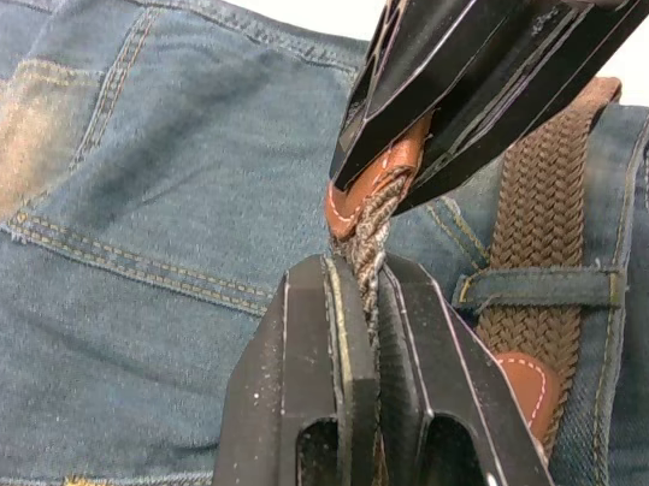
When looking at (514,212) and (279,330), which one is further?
(514,212)

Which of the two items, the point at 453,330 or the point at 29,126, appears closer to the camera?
the point at 453,330

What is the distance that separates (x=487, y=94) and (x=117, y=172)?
0.189 meters

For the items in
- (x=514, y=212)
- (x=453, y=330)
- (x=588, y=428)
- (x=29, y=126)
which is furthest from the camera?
(x=29, y=126)

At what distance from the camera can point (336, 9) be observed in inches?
11.25

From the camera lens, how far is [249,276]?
20.1cm

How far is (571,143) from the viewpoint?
0.196 meters

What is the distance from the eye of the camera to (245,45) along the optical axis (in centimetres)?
26.4

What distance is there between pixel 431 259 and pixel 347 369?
0.450 ft

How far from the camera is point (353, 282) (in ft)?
0.259

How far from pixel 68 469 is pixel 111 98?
0.575 feet

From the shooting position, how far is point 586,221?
0.593ft

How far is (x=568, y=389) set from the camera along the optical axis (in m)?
0.155

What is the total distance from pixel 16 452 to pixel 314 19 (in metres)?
0.260

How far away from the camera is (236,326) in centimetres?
19.1

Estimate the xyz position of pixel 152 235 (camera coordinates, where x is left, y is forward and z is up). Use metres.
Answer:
(0.077, 0.211, 0.003)

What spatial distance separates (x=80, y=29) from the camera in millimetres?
270

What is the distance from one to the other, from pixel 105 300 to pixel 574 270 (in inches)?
7.26

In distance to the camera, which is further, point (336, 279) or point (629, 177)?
point (629, 177)

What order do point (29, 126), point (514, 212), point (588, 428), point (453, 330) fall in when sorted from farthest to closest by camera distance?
1. point (29, 126)
2. point (514, 212)
3. point (588, 428)
4. point (453, 330)

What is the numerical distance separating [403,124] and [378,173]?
0.40 inches

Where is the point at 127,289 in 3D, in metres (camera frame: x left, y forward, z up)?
(0.083, 0.199, -0.019)

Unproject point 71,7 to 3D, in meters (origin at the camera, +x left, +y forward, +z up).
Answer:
(0.149, 0.279, 0.139)
